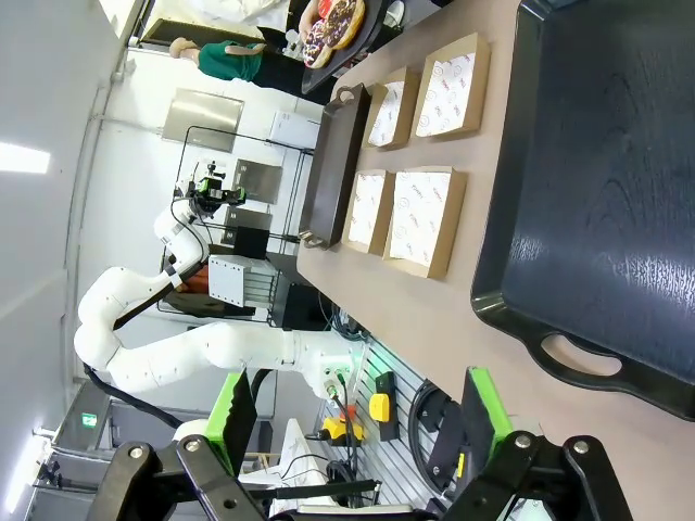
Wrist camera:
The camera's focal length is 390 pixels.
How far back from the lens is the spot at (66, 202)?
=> Approx. 3.05 metres
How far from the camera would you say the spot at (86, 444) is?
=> Approx. 2.95 metres
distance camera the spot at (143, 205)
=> Approx. 3.80 metres
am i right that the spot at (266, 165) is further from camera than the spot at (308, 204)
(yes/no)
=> Yes
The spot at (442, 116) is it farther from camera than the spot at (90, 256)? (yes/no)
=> No
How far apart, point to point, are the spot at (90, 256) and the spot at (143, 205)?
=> Approx. 0.83 metres
